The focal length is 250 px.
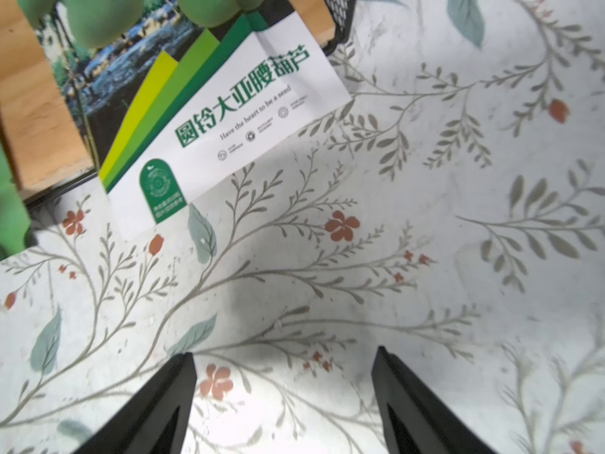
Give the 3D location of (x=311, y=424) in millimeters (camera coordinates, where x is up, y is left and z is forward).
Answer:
(-82, -4, 116)

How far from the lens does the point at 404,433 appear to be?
86 millimetres

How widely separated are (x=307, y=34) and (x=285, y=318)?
0.13 m

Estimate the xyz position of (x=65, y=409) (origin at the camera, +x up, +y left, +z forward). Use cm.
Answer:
(-8.5, 11.8, 12.1)

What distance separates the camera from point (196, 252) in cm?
12.4

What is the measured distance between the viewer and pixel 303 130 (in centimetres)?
12.6

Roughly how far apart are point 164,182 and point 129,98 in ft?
0.14

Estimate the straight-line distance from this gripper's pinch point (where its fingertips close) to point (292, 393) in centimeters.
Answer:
3.0

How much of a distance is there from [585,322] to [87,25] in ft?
0.85

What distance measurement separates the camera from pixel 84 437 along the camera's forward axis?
0.12 meters

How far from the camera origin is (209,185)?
12.6 cm

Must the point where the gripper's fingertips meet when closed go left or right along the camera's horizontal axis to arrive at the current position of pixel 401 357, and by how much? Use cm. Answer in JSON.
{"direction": "right", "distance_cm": 4.9}

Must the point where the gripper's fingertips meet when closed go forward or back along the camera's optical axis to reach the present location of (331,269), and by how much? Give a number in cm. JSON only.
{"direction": "forward", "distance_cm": 2.5}

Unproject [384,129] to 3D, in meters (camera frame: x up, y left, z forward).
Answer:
(0.044, -0.039, 0.125)

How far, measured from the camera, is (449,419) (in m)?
0.07

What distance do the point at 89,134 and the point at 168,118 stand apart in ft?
0.13

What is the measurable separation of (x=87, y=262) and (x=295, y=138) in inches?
4.83

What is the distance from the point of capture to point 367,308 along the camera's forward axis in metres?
0.12

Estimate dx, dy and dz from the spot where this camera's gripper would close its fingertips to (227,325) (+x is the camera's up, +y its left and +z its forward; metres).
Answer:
(0.005, 0.031, 0.025)

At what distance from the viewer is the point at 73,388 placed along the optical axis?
0.398 feet

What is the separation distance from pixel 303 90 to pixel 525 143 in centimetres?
10.5

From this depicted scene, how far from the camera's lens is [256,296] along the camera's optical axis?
0.12 metres
